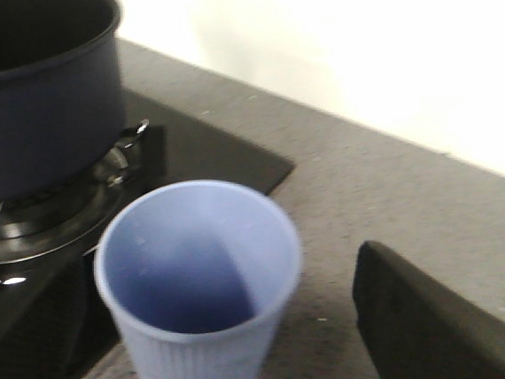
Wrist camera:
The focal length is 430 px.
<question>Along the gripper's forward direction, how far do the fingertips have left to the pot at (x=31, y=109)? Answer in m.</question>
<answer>The pot at (x=31, y=109): 0.128 metres.</answer>
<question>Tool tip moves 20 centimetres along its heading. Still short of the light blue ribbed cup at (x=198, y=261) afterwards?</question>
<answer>nope</answer>
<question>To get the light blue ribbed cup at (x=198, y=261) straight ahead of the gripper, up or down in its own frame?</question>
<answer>Shift down.</answer>
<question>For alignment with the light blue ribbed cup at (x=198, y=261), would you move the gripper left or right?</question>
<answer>From what I can see, left.</answer>
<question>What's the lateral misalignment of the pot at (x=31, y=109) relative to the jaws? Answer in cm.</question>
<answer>About 10.1 centimetres to the left, I think.</answer>
